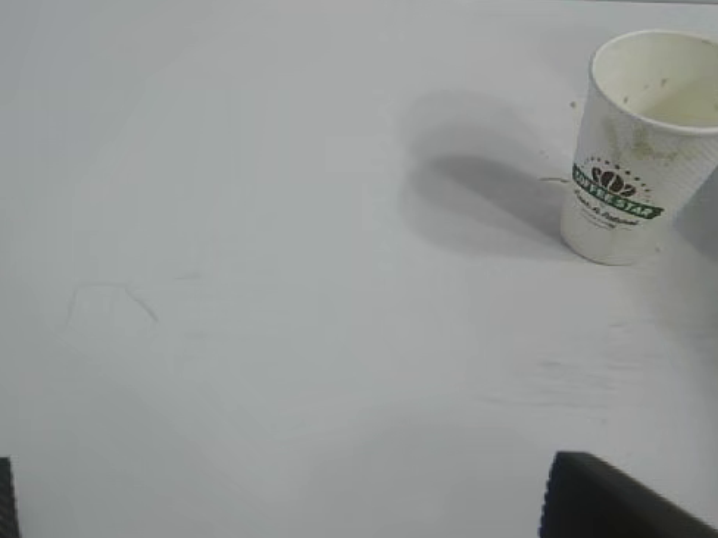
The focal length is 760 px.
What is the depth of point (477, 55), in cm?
60.5
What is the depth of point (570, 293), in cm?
46.3
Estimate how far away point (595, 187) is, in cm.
43.6
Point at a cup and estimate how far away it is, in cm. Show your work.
Pixel: (633, 193)
Opposite edges: (638, 259), (681, 32)
Size in pixels = √((681 − 638)² + (259 − 32)²) = 231 px
True size ≈ 13.0 cm
Depth = focal length × true size / size in pixels = 760 × 13.0 / 231 = 42.8 cm
